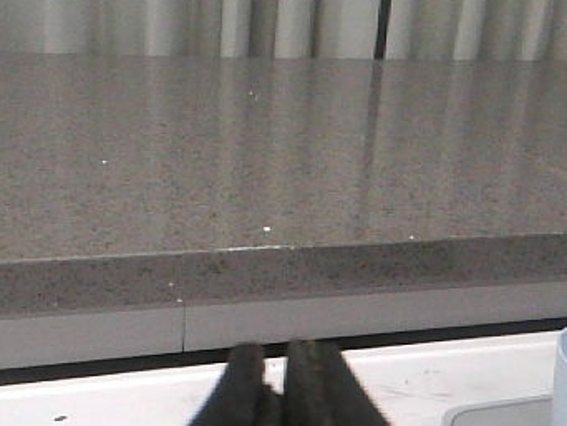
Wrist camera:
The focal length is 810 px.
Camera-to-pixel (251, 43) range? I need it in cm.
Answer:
121.0cm
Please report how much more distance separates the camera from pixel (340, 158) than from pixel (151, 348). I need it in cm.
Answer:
17.7cm
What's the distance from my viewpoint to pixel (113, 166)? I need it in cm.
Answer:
71.4cm
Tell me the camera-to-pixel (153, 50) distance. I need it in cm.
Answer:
115.1cm
